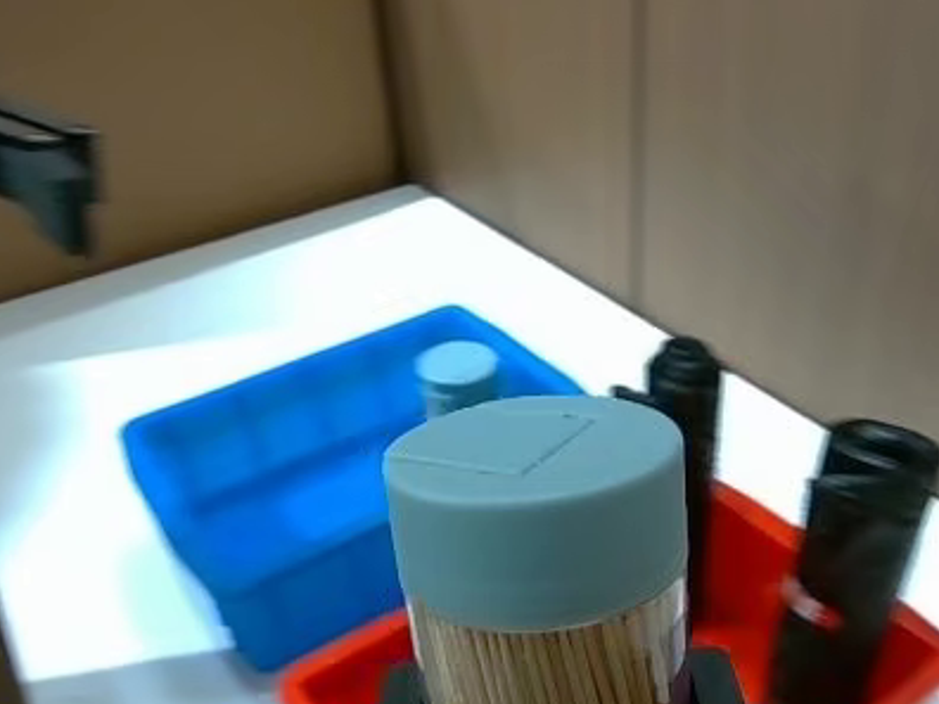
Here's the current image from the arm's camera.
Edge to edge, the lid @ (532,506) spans 4.4 cm.
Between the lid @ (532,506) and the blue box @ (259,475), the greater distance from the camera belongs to the blue box.
